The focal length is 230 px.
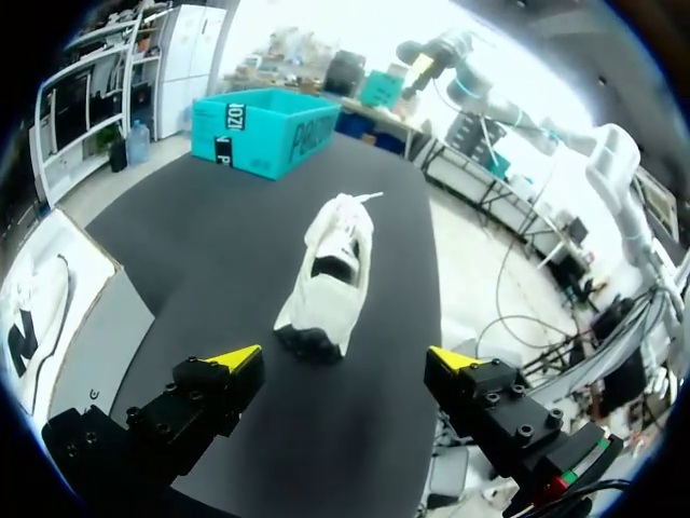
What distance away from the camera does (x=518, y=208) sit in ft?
9.309

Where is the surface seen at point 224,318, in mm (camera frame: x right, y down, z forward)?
(-149, 67, 247)

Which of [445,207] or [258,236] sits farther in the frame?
[445,207]

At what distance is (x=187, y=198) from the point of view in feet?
1.166

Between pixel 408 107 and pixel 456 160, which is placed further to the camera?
pixel 456 160

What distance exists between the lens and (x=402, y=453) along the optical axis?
198 mm

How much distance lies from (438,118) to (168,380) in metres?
3.288

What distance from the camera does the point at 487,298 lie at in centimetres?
178.8

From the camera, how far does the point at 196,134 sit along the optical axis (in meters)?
0.413

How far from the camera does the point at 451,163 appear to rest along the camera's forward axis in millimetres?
2760

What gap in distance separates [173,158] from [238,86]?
151.5cm

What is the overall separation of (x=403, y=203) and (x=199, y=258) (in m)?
0.521

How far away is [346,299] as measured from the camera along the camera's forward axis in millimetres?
189

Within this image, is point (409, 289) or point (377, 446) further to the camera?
point (409, 289)

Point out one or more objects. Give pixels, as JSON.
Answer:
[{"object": "shoe", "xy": [328, 275]}]

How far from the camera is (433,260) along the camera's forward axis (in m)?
0.475

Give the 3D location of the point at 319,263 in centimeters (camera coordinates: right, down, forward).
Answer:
(-3.0, -0.1, 26.2)

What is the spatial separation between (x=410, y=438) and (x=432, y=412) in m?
0.052
